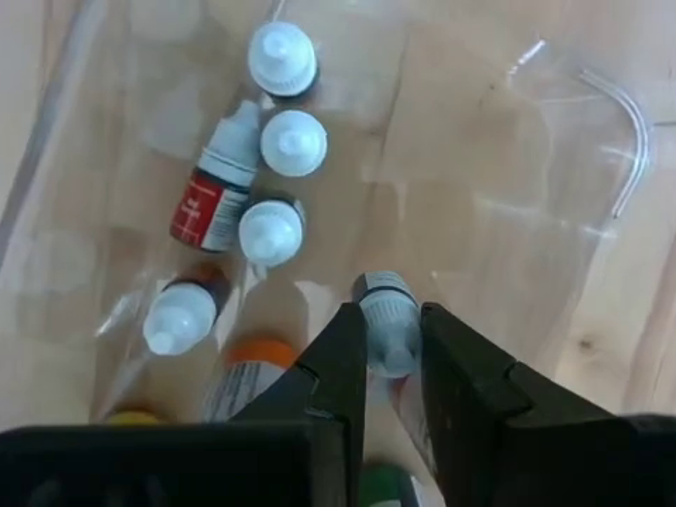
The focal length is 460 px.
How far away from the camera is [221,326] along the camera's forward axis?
17.0cm

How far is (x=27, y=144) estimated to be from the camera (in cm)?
15.3

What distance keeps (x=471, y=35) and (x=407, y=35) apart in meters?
0.022

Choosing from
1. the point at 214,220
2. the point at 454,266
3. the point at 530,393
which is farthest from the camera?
the point at 454,266

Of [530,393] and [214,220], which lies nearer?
[530,393]

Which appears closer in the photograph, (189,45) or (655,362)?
(189,45)

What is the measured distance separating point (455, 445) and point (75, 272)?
0.467 feet

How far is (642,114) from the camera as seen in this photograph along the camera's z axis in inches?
6.29

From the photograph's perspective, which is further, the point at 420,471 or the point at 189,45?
the point at 420,471

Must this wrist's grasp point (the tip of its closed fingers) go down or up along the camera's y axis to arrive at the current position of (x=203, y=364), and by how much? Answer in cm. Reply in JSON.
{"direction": "down", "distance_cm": 2.3}

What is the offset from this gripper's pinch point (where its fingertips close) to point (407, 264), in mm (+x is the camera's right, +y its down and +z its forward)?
(10, -14, 59)

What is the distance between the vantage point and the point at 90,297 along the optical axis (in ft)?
0.542

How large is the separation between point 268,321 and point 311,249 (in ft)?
0.103

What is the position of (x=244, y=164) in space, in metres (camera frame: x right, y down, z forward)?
(-0.028, -0.026, 0.137)

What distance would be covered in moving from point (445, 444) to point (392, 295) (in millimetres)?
36

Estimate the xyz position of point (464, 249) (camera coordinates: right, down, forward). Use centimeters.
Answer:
(4.7, -0.1, 16.8)

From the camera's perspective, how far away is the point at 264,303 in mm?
169

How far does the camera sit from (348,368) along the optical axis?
0.074 meters

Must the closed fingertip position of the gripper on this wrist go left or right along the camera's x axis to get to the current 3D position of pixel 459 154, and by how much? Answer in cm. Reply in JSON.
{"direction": "right", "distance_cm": 2.8}

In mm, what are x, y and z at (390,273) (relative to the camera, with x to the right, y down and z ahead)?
(14, 5, 122)

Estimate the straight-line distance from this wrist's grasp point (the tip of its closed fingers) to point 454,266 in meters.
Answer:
0.067

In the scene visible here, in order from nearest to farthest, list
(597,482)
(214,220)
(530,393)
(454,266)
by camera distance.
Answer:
(597,482), (530,393), (214,220), (454,266)

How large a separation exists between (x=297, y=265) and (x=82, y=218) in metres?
0.075

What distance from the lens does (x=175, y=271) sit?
0.164 metres

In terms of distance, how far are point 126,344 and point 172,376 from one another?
0.067ft

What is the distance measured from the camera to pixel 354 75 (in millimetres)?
153

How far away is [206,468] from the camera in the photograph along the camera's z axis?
36mm
